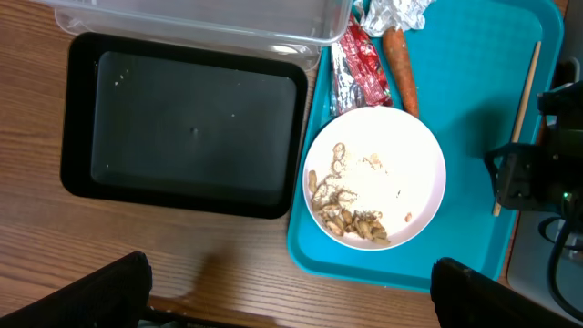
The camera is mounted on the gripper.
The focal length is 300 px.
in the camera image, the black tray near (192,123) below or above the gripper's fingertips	above
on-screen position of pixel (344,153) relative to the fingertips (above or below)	above
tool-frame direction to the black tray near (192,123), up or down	down
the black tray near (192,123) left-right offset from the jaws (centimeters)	left 12.7
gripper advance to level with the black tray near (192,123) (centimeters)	29.1
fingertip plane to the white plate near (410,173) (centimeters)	27.9
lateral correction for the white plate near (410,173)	right
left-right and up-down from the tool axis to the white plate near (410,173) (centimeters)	right 15.7; down 11.2
